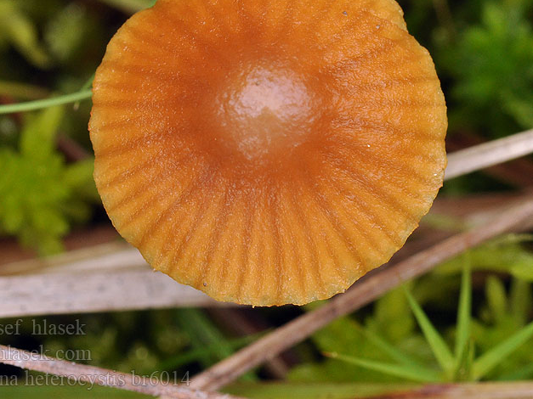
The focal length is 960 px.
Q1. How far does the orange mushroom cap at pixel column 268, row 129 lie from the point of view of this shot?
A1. 4.3 cm.

